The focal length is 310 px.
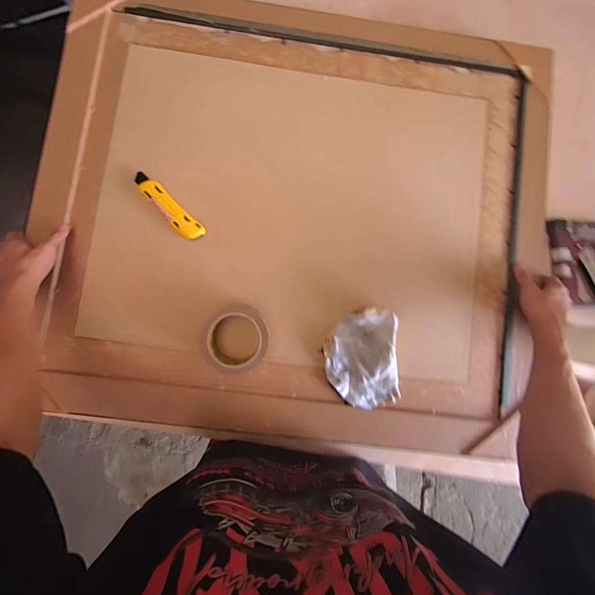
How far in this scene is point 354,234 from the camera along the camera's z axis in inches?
21.88

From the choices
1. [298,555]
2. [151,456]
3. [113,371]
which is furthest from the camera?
[151,456]

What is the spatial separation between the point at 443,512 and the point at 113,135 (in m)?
1.739

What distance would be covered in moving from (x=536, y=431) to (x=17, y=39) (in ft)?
7.306

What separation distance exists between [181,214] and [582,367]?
2.595 feet

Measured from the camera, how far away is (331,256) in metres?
0.549

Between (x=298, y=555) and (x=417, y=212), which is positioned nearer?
(x=298, y=555)

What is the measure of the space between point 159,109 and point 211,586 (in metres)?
0.632

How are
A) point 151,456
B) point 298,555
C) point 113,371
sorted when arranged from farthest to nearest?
1. point 151,456
2. point 113,371
3. point 298,555

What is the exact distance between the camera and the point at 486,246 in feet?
1.807

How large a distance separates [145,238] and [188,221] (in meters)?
0.084

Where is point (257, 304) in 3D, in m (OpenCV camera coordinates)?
(-0.068, 0.008, 0.532)

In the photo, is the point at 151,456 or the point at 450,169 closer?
the point at 450,169

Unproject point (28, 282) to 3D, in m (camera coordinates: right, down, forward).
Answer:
(-0.360, -0.023, 0.418)

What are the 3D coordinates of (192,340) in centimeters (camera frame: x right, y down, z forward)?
(-17.3, 6.7, 52.8)

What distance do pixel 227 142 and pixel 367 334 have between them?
41.2 cm

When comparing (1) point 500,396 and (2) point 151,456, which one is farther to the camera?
(2) point 151,456

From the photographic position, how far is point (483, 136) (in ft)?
1.828

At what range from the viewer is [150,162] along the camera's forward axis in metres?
0.522

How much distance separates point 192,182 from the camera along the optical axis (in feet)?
1.724

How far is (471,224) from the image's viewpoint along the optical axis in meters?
0.553

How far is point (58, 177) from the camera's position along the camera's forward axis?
51.9cm

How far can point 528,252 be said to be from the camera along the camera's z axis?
557 mm
